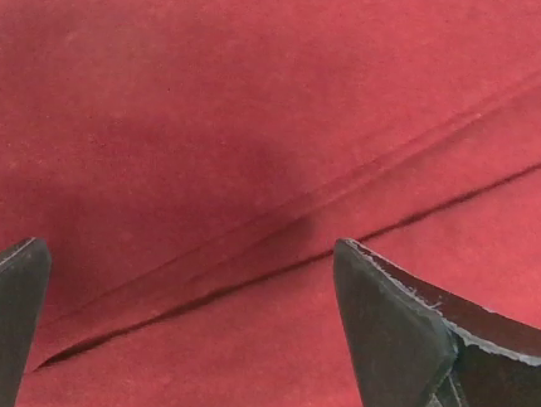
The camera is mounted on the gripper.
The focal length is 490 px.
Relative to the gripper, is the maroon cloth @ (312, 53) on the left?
No
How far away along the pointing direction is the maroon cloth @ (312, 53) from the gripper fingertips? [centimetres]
4.6 cm
